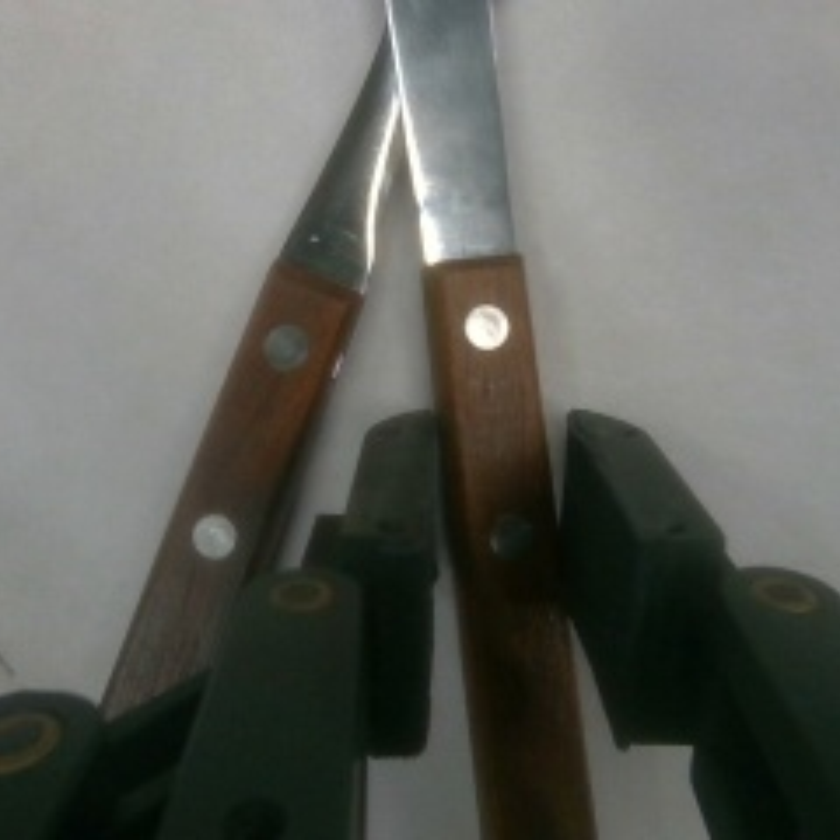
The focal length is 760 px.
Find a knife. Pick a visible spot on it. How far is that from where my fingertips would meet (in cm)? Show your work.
Where the fingertips would meet: pixel (493, 464), depth ~ 11.2 cm
Knife: pixel (533, 796), depth ~ 9.1 cm
Ahead = object depth - fingertip depth = 9.1 - 11.2 = -2.1 cm
Right of the fingertips ~ 0.3 cm
Down from the fingertips ~ 3.9 cm
Total distance = sqrt(ahead**2 + right**2 + down**2) = sqrt((-2.1)**2 + 0.3**2 + 3.9**2) = 4.4 cm
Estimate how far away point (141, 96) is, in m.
0.11
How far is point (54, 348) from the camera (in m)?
0.11
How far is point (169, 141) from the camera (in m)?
0.11
